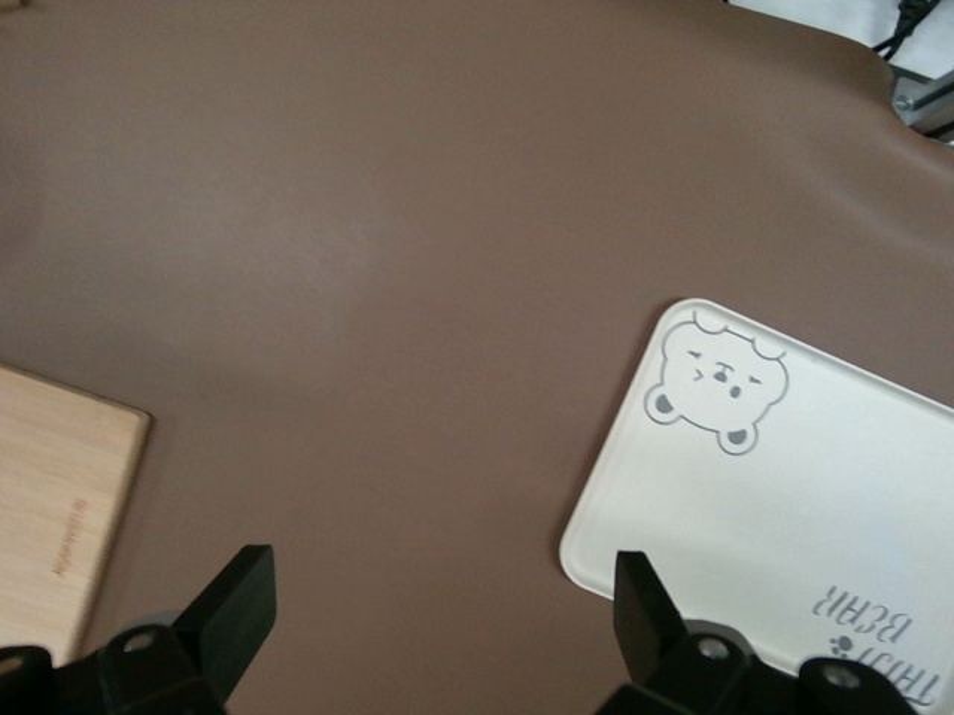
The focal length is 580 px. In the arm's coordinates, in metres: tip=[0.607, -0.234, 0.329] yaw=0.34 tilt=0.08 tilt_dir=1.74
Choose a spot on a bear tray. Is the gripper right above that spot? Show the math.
Bear tray: at (775, 477)
Going straight down, the gripper lands at: (465, 434)
Offset right in the image ≈ 0.270 m
Offset up in the image ≈ -0.043 m
Image right, in the arm's axes = (cos(yaw), sin(yaw)) = (cos(0.34), sin(0.34)) = (0.943, 0.333)
Image up, in the arm's axes = (-sin(yaw), cos(yaw)) = (-0.333, 0.943)
Move = offset right · image right + offset up · image up = 0.270 · (0.943, 0.333) + (-0.043) · (-0.333, 0.943) = (0.269, 0.049) m
Target = tip + move = (0.607, -0.234) + (0.269, 0.049) = (0.876, -0.185) m
Length of the move = √(0.269² + 0.049²) = 0.273 m
Lined up (within 0.02 m)? 0.273 ≥ 0.02, so no
